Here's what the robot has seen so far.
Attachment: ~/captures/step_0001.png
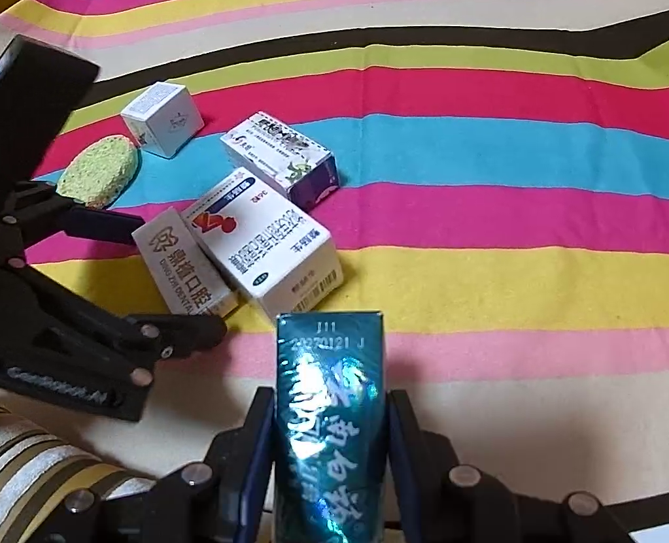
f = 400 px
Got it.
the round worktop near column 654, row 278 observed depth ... 16.4 cm
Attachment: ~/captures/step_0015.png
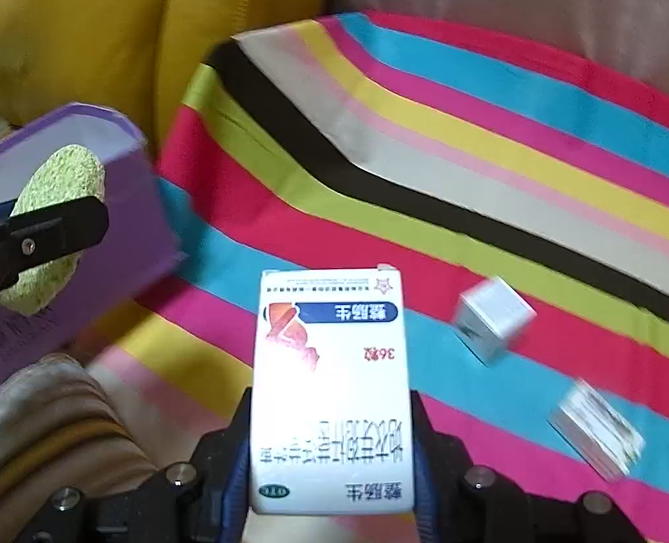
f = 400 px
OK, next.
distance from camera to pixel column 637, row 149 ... 38.2 cm
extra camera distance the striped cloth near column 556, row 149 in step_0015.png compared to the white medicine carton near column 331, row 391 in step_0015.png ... 32.8 cm
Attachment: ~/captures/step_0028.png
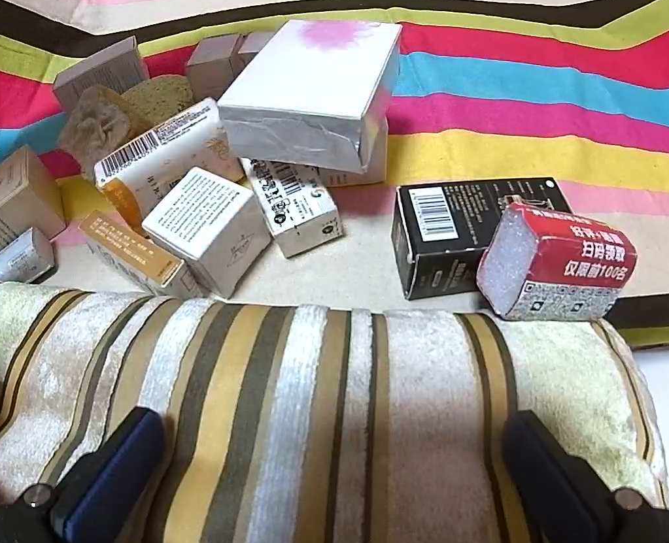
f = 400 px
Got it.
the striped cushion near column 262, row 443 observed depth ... 9.7 cm
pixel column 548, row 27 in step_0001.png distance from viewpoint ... 29.3 cm
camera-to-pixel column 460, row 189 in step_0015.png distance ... 41.7 cm
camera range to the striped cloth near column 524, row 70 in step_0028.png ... 28.9 cm
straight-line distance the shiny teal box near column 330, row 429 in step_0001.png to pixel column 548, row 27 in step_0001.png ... 39.4 cm
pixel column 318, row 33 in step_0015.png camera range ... 42.5 cm
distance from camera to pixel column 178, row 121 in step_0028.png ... 18.6 cm
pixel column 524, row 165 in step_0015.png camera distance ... 42.4 cm
